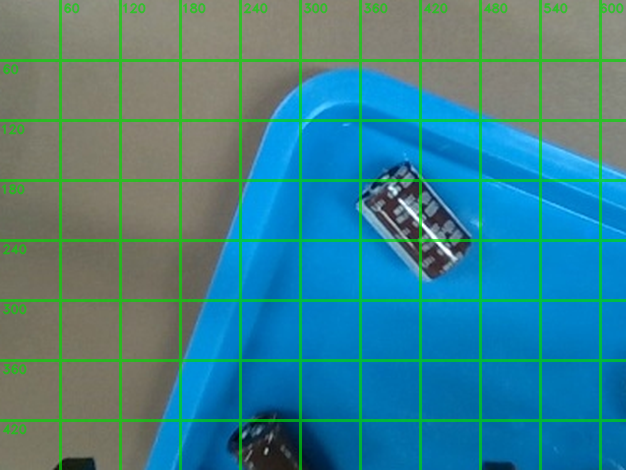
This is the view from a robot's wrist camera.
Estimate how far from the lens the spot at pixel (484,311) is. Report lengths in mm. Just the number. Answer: 310
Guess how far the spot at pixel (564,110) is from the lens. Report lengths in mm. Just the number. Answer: 288
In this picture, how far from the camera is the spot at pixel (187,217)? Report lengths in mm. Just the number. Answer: 310
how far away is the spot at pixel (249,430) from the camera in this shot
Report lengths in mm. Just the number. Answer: 319
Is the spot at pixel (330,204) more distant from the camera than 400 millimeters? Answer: nope
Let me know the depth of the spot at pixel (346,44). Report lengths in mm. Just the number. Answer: 287
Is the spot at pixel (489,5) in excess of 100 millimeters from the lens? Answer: yep
